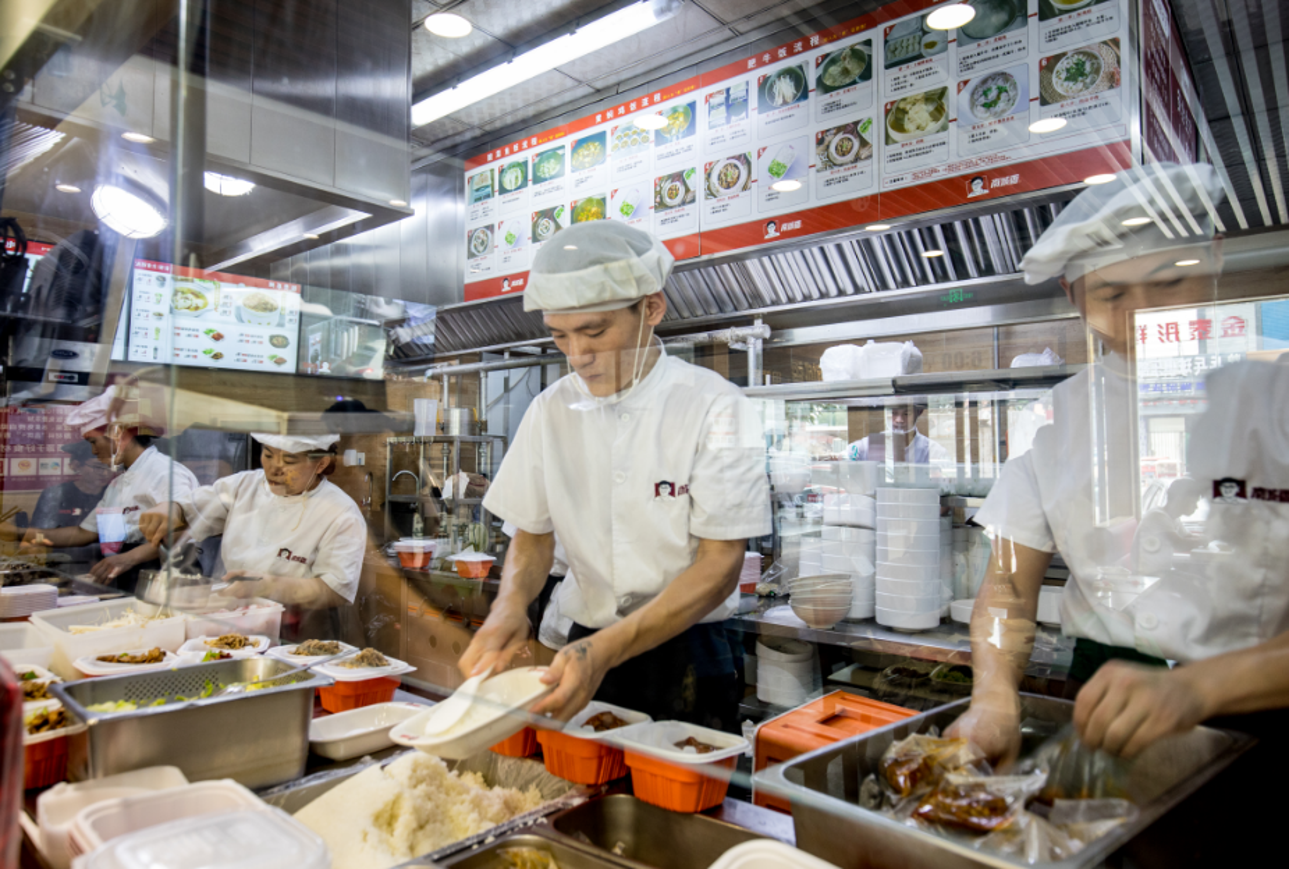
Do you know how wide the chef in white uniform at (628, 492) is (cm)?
approx. 45.0 cm
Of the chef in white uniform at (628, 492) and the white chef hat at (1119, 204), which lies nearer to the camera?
the white chef hat
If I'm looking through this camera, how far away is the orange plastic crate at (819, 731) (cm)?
approx. 133.6 cm
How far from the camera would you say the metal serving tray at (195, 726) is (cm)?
approx. 120.9 cm
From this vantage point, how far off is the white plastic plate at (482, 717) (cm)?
approx. 118.2 cm
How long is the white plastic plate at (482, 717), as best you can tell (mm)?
approx. 226 mm
